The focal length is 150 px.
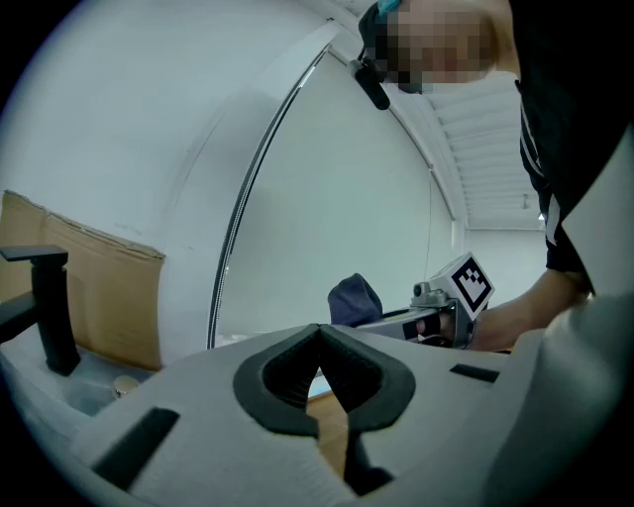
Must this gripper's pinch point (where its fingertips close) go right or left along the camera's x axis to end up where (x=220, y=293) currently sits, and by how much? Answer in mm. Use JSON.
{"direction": "left", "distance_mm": 318}

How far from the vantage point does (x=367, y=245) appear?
79.4 centimetres

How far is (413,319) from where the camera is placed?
15.2 cm

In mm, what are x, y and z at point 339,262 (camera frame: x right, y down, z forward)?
(102, 46, 683)

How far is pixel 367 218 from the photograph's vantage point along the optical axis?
79.6 cm

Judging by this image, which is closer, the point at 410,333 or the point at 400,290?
the point at 410,333

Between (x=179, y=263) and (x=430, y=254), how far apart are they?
2071mm

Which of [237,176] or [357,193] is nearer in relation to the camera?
[237,176]

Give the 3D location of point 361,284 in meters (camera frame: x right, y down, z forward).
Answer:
(0.065, 0.047, 0.214)

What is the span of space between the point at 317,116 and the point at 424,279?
5.544 ft

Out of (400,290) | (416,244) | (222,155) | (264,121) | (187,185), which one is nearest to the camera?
(187,185)

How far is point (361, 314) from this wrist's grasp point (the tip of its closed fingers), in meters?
0.096

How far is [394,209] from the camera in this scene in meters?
0.983

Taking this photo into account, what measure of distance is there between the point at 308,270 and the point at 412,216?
3.722 ft

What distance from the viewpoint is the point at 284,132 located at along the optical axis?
520 millimetres

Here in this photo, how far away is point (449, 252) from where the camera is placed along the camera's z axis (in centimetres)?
226.0

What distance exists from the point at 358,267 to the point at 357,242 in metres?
0.134

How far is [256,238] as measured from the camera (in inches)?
18.88

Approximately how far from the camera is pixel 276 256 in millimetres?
521

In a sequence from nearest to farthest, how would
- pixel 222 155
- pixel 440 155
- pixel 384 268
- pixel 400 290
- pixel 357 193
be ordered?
pixel 222 155
pixel 357 193
pixel 384 268
pixel 400 290
pixel 440 155

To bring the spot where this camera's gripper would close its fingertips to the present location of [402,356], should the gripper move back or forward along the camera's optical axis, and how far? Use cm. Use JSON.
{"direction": "back", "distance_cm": 5.4}

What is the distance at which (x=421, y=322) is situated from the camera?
0.153 meters

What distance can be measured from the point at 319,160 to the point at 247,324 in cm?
73.4

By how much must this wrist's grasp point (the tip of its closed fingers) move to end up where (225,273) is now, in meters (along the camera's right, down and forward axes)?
(-0.299, 0.013, 0.319)

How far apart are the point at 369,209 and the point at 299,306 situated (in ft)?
2.111

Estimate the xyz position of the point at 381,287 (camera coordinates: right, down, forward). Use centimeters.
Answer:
(40.8, 21.9, 88.6)

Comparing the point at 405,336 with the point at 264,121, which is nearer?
the point at 405,336
